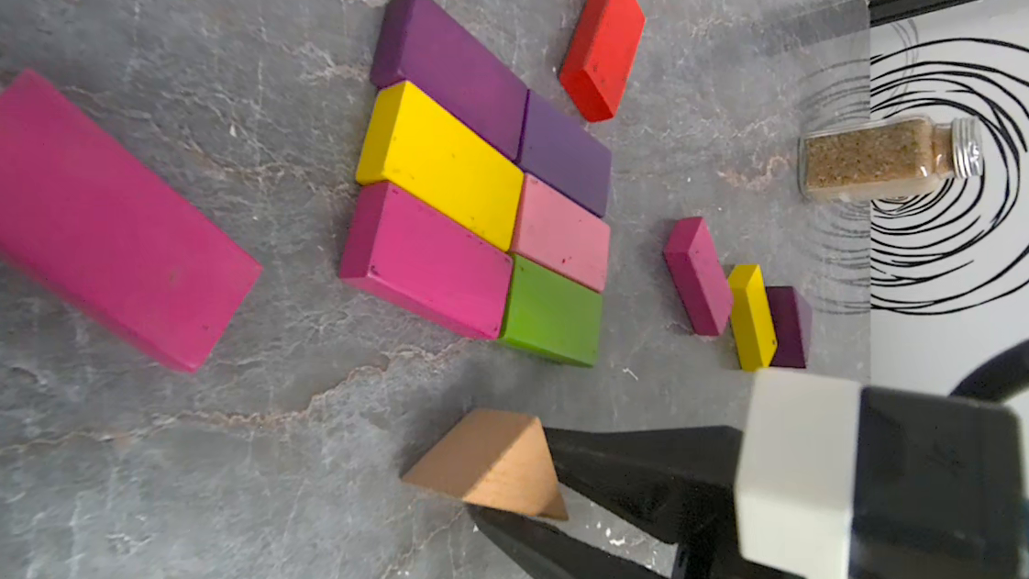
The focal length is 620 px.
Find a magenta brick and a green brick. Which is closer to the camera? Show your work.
Magenta brick: at (691, 253), depth ≈ 32.6 cm
Green brick: at (550, 311), depth ≈ 23.4 cm
Compare the depths: 23.4 < 32.6
Answer: green brick
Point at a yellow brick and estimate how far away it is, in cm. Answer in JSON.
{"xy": [428, 154], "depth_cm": 19.2}
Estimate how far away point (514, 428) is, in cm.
19.8
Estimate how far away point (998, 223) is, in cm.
68.0
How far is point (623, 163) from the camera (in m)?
0.308
